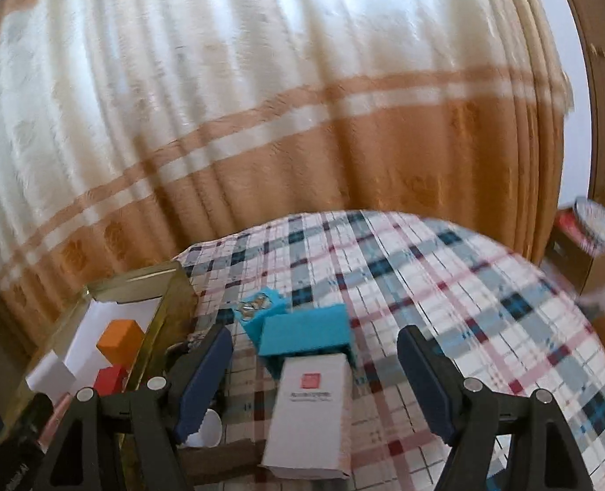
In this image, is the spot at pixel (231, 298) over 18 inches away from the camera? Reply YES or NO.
NO

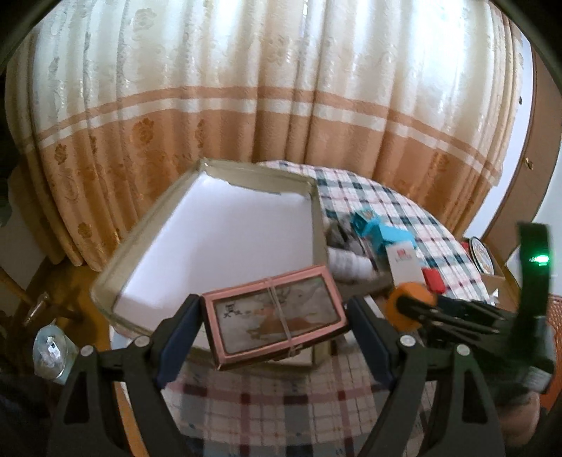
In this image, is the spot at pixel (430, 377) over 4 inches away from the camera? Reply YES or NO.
NO

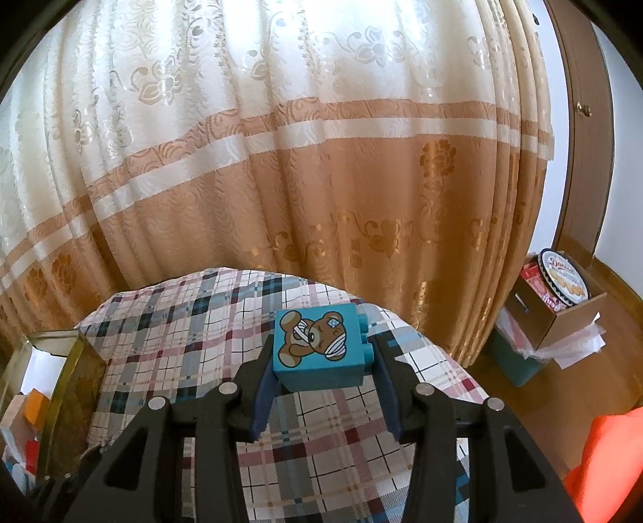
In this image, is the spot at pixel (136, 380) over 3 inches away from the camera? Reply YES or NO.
YES

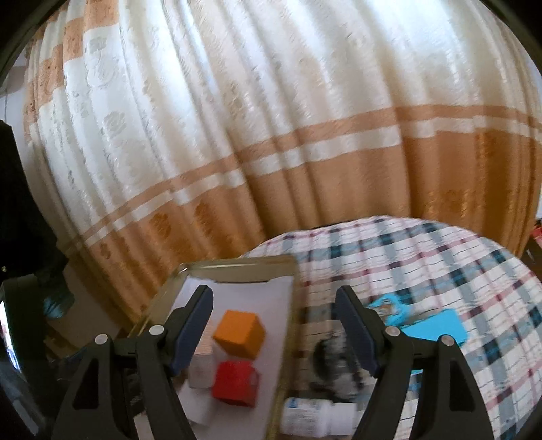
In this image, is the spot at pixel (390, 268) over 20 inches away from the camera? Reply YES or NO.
NO

